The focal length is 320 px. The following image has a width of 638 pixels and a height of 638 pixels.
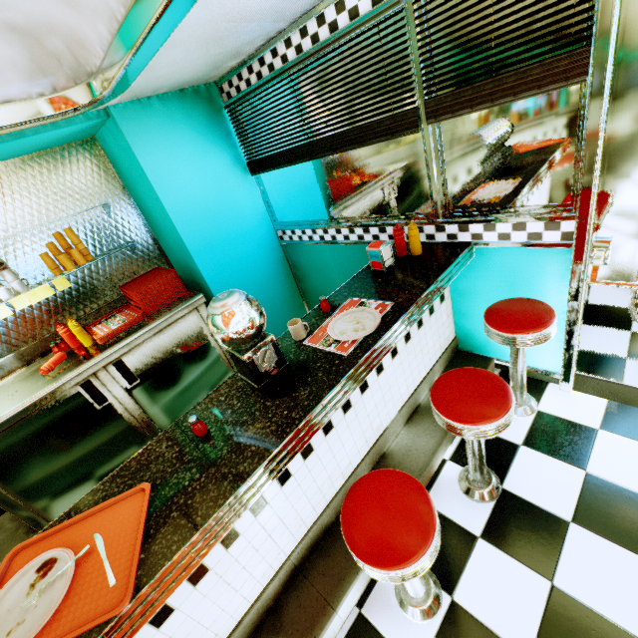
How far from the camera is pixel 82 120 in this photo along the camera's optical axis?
2.37 meters

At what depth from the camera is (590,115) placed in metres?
1.42

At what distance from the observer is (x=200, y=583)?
1.34 m

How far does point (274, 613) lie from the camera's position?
1.64 meters

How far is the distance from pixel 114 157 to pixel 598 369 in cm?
421

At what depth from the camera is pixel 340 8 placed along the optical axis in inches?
74.9

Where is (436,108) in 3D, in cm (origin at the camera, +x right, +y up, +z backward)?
(66, 120, -181)

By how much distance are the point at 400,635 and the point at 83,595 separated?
4.64 feet

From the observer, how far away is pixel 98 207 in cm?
307

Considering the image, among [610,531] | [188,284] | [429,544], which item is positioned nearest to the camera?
[429,544]

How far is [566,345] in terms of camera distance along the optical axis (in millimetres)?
2096

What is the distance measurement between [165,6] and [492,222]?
196 cm

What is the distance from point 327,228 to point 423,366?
1.55 meters

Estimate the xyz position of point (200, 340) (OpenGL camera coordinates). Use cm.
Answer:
(-115, -21, -311)

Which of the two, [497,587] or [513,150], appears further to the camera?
[513,150]

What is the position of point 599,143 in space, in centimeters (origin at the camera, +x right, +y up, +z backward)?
(128, 80, -146)

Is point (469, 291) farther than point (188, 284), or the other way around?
point (188, 284)

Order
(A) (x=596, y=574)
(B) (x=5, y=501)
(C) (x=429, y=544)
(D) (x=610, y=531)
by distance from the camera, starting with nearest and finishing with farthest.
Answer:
(C) (x=429, y=544) → (A) (x=596, y=574) → (D) (x=610, y=531) → (B) (x=5, y=501)

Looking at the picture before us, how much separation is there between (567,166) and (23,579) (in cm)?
291

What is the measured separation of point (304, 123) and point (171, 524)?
267cm

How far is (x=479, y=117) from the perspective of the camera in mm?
1781

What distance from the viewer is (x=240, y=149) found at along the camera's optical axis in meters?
3.19

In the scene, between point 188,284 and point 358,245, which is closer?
point 358,245
